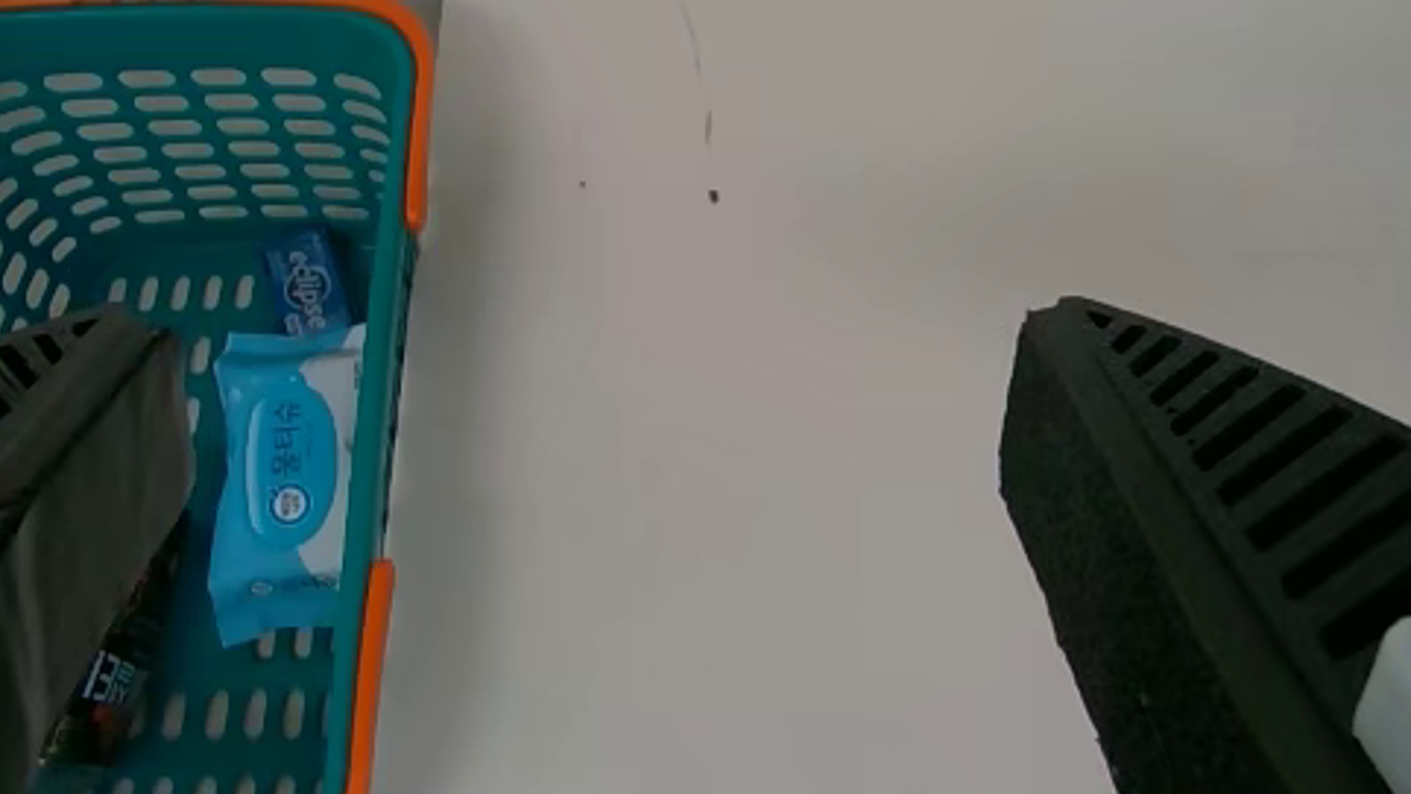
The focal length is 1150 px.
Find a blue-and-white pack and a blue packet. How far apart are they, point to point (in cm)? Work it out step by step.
Blue-and-white pack: at (285, 385), depth: about 56.0 cm
Blue packet: at (305, 273), depth: about 61.6 cm
Gap across the image: about 5.3 cm
Depth gap = 61.6 - 56.0 = 5.6 cm
Straight-line distance = sqrt(gap across the image^2 + depth gap^2) = sqrt(5.3^2 + 5.6^2) = 7.7 cm
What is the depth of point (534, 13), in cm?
55.0
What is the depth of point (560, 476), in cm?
45.0
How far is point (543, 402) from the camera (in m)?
0.463
